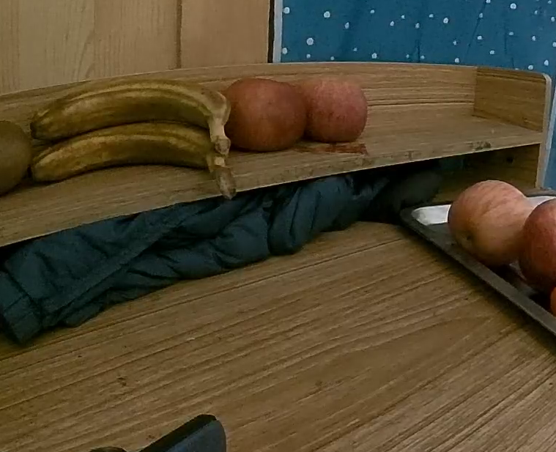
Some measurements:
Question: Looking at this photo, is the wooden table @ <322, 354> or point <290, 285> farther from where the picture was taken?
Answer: Point <290, 285>.

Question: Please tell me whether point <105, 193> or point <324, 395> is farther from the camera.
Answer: Point <105, 193>.

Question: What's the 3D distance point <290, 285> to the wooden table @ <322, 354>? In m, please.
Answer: ~0.090 meters.

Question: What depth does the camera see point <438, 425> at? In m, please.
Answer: ~0.221 meters.

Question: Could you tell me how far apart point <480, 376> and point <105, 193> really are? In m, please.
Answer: ~0.256 meters.

